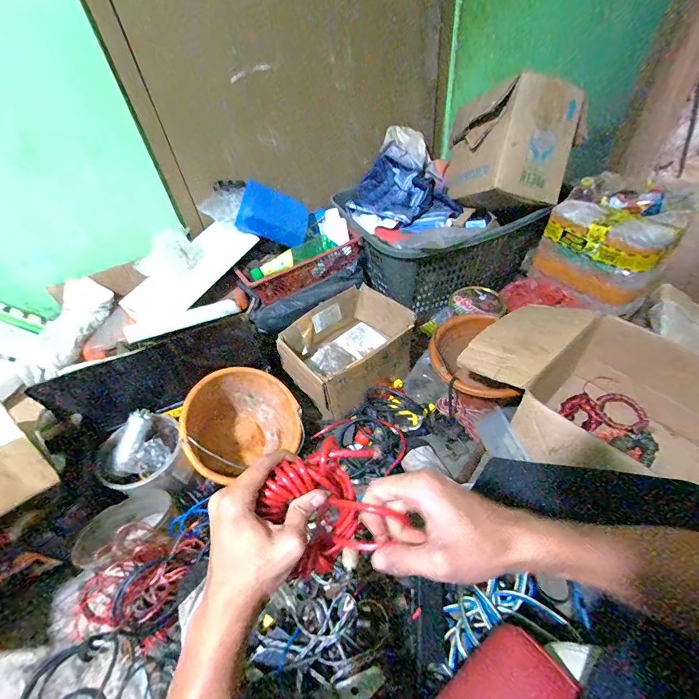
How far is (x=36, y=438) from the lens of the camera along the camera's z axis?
24.24 inches

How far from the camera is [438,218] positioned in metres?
0.989

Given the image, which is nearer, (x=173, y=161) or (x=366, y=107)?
(x=173, y=161)

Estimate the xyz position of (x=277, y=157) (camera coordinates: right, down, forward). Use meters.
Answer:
(-0.201, -0.537, 1.016)

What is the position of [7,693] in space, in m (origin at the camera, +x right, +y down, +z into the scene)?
(-0.592, 0.595, 0.629)

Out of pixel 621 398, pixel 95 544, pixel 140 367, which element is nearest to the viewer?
pixel 95 544

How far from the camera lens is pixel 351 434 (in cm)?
88.6

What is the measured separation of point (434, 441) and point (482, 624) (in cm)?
36.8

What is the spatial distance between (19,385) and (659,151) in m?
2.728

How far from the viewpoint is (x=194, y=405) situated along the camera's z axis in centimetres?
74.6

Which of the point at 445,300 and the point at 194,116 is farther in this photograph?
the point at 445,300

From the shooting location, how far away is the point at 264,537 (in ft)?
0.954

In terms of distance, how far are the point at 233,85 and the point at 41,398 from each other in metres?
0.804

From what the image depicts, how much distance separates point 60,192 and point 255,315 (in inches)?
19.70

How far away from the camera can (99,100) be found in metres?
0.752

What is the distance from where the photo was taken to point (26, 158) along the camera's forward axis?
2.481 feet

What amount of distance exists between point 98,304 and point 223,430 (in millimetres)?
444

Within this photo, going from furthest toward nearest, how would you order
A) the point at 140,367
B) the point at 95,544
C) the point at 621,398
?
1. the point at 621,398
2. the point at 140,367
3. the point at 95,544

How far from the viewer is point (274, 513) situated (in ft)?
1.078

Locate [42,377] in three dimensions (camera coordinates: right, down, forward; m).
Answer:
(-0.652, 0.060, 0.773)

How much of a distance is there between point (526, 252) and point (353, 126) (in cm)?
61.3

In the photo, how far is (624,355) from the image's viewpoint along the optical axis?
0.848 meters
